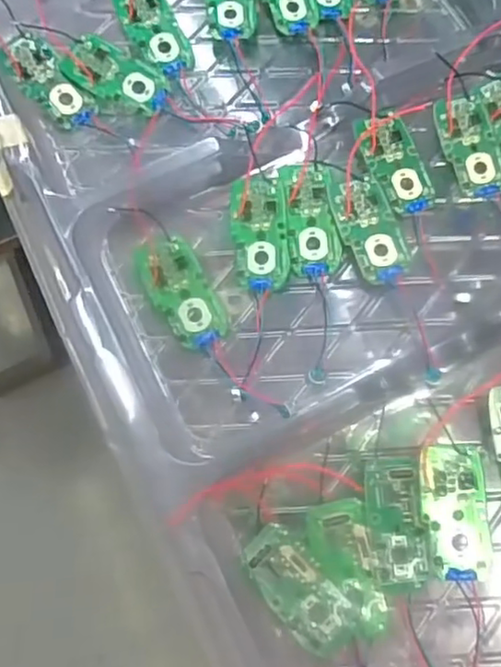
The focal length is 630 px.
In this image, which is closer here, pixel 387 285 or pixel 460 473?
pixel 460 473

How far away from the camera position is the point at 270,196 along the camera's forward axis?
0.698ft

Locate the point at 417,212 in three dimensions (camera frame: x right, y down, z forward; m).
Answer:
(0.058, -0.042, 0.212)

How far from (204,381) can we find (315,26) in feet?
0.47

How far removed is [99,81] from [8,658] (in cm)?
107.3

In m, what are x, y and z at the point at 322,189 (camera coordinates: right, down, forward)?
(0.025, -0.049, 0.212)

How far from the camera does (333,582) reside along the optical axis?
7.12 inches

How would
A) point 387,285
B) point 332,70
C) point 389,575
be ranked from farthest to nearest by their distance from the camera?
1. point 332,70
2. point 387,285
3. point 389,575

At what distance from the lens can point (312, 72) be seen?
23.3 centimetres

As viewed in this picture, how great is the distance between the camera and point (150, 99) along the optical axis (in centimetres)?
23.4

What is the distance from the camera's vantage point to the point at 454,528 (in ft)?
0.58

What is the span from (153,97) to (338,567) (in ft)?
0.57

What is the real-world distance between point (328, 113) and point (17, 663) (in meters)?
1.11

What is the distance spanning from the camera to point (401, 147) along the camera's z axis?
0.22 meters

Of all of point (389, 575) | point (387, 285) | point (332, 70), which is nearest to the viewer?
point (389, 575)

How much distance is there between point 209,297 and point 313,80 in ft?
0.30

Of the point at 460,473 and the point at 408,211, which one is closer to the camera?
the point at 460,473

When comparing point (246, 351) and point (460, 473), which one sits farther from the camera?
point (246, 351)

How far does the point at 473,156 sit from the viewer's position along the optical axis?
0.22 metres

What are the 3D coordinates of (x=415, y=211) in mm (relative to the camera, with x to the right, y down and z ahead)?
(57, -42, 213)

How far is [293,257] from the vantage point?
211 millimetres

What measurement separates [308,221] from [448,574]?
4.69 inches

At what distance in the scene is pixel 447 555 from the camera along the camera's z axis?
17.6 centimetres
